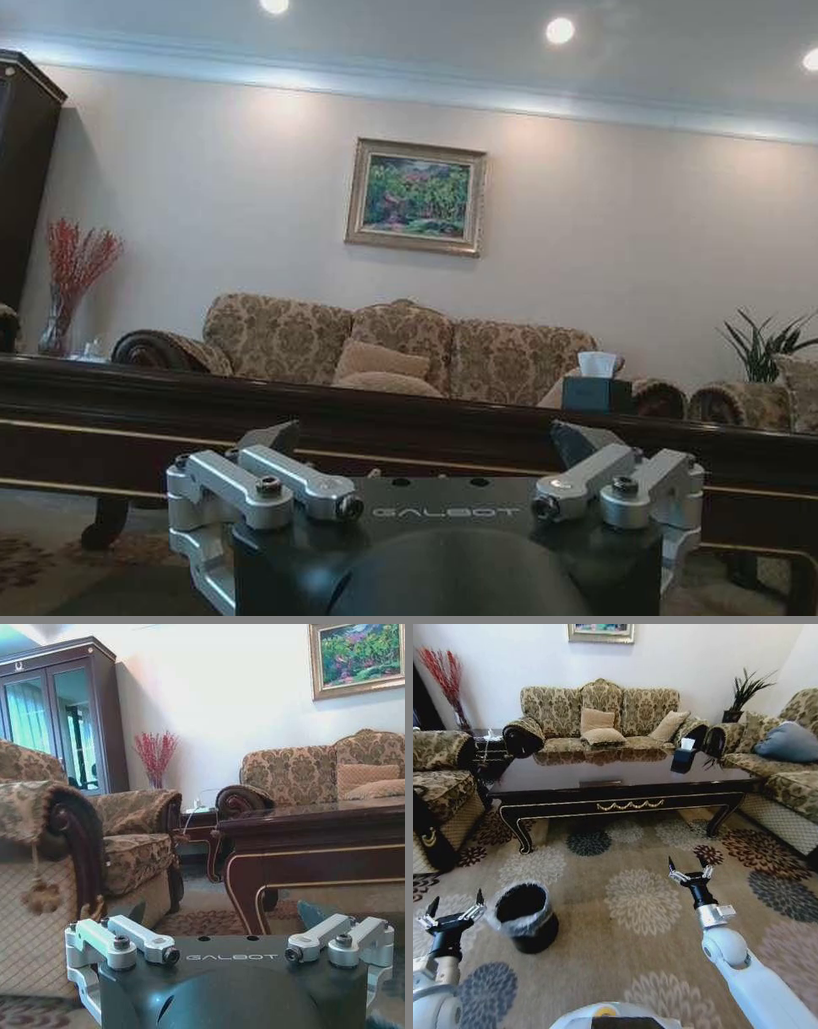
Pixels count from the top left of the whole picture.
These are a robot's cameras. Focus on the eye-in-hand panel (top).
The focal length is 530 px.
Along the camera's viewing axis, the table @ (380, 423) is 2.8 ft out.
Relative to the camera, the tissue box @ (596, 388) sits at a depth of 4.1 ft.
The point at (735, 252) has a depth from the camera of 10.6 ft.
